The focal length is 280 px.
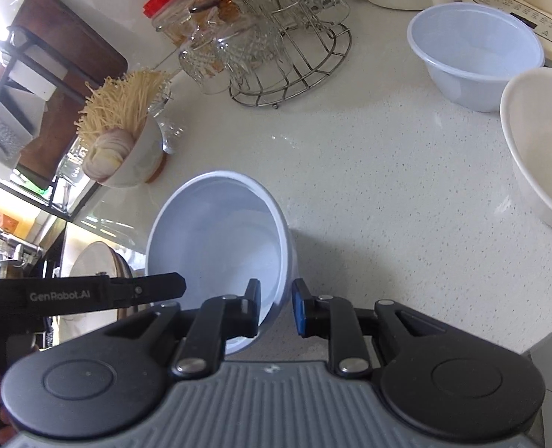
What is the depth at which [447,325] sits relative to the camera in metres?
0.068

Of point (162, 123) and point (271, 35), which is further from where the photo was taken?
point (162, 123)

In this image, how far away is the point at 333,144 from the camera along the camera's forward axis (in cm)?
22.0

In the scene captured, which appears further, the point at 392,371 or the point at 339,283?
the point at 339,283

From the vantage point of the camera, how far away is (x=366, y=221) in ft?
0.597

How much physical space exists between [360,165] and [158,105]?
1.315 feet

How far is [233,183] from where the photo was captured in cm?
15.8

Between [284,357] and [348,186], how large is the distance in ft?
0.429

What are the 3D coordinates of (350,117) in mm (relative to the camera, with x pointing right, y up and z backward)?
(65, 92, -221)

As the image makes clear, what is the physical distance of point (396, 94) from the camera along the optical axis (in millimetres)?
205

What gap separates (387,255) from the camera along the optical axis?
0.166 meters

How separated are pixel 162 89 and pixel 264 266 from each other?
0.988ft

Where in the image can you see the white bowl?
(534, 145)

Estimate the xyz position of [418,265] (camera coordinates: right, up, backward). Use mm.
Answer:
(88, -26, -153)

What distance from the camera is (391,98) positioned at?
206 mm

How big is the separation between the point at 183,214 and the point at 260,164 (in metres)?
0.102

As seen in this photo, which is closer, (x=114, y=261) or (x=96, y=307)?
(x=96, y=307)

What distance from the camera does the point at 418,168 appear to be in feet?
0.573
